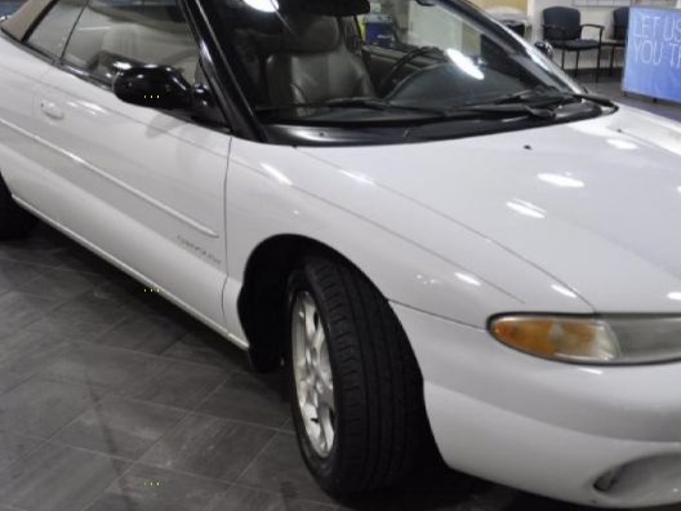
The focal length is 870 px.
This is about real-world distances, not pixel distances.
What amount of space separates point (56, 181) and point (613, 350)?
7.47ft

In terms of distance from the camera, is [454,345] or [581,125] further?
[581,125]

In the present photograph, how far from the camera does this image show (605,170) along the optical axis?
2.16 metres

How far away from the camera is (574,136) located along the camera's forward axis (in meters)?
2.41

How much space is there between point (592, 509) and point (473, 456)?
1.80 ft

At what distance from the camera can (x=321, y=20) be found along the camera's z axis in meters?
2.75

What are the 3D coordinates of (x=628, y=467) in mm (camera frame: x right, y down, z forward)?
(586, 432, 1746)

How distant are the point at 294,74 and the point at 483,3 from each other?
10.5 metres

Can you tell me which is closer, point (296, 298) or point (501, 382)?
point (501, 382)

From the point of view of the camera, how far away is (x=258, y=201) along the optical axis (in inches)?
87.1

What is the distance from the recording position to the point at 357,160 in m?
2.14

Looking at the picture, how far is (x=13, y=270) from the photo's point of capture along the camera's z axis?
3827 mm

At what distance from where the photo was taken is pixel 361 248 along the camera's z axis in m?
1.94

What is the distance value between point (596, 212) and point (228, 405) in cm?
136

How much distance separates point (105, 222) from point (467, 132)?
1.33 meters

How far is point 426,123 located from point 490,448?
0.96 meters

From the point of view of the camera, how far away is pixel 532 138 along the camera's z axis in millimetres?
2366

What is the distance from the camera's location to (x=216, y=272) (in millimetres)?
2470

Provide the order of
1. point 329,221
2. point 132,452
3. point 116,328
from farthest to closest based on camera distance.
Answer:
point 116,328, point 132,452, point 329,221

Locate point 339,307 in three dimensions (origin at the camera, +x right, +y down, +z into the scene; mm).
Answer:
(0, 120, 2010)

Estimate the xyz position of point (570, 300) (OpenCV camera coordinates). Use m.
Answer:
(0.45, 0.09, 1.69)

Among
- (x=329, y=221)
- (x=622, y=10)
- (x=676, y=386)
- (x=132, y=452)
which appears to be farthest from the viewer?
(x=622, y=10)
